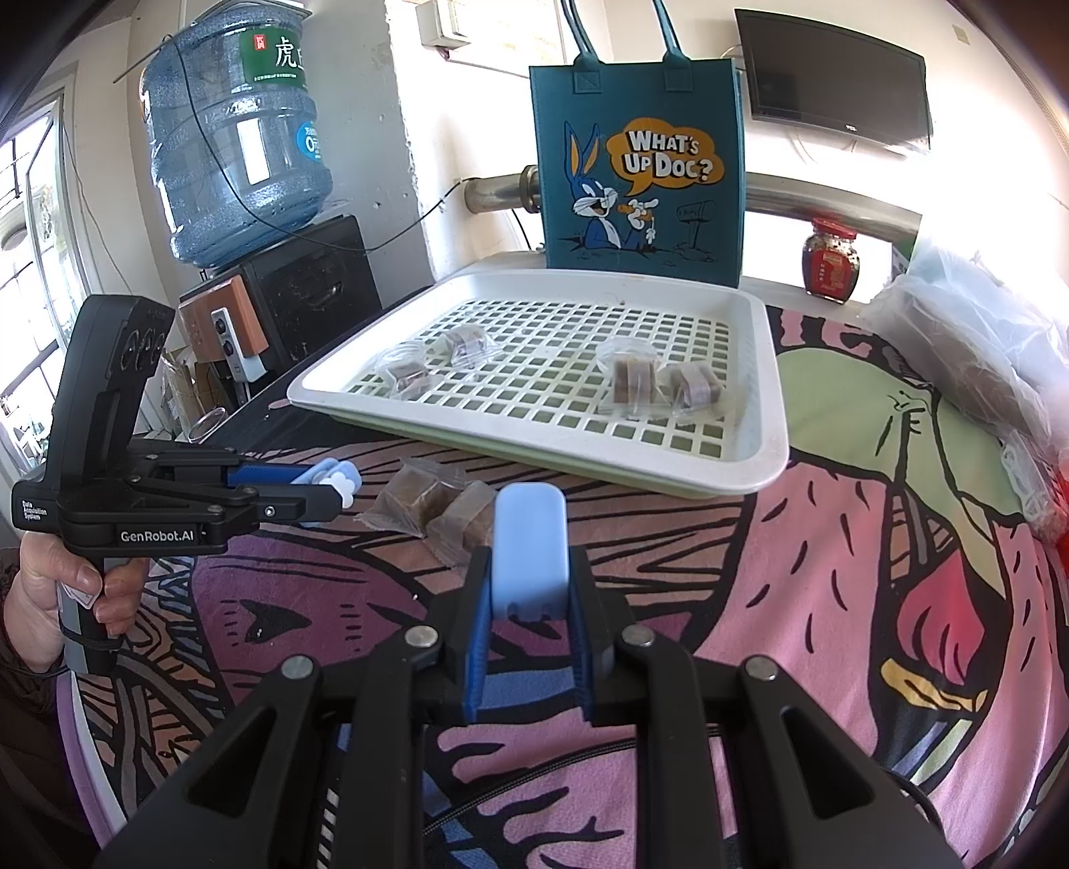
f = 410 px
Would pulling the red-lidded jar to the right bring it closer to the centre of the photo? no
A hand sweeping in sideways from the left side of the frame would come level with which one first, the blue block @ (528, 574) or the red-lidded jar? the blue block
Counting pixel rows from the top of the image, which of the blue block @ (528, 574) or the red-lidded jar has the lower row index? the red-lidded jar
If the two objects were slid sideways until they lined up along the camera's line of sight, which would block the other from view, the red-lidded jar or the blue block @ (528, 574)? the blue block
